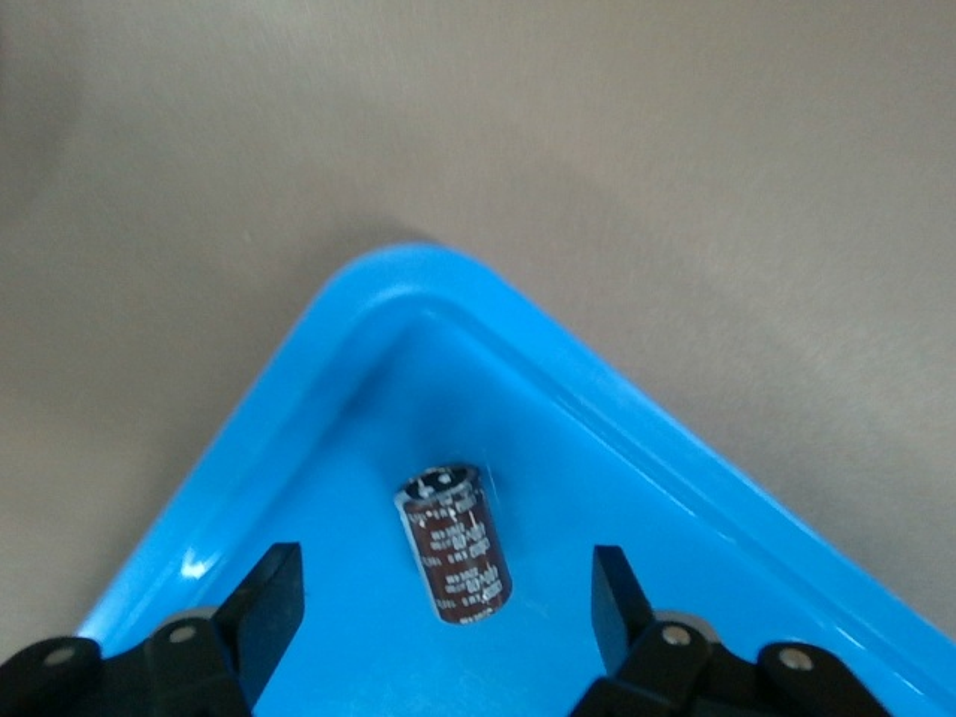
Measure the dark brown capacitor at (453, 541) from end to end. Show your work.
Actual size ≈ 5.3 cm
Endpoints: (431, 468), (478, 620)
Size in the image = √((478 - 431)² + (620 - 468)²) = 159 px
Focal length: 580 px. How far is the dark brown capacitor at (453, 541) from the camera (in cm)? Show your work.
Distance = focal length · actual size / size in the image = 580 · 5.3 / 159 = 19.3 cm
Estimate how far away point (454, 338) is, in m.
0.201
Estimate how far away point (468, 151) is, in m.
0.189
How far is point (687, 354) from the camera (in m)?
0.201
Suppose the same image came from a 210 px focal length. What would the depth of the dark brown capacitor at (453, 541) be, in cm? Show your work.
Distance = focal length · actual size / size in the image = 210 · 5.3 / 159 = 7.0 cm
